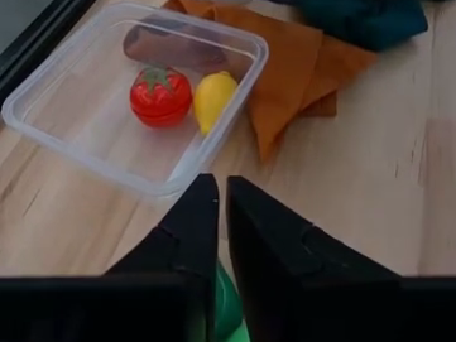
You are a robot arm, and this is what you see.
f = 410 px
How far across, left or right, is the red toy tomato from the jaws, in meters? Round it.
Close to 0.03 m left.
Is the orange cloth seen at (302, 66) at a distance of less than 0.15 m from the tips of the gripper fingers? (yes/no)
No.
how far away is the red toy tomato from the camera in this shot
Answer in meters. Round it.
About 0.34 m.
